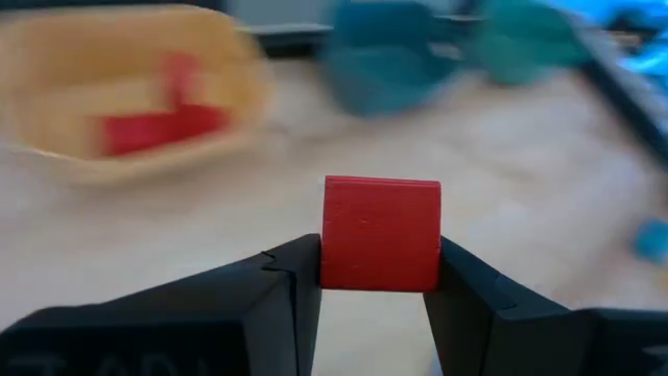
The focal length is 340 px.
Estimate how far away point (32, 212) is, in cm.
21.5
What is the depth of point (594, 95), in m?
0.558
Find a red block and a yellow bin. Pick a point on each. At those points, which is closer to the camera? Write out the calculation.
Red block: at (381, 225), depth ≈ 8.6 cm
Yellow bin: at (81, 53), depth ≈ 23.8 cm
Depths: 8.6 < 23.8
Closer to the camera: red block
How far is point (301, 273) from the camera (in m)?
0.075
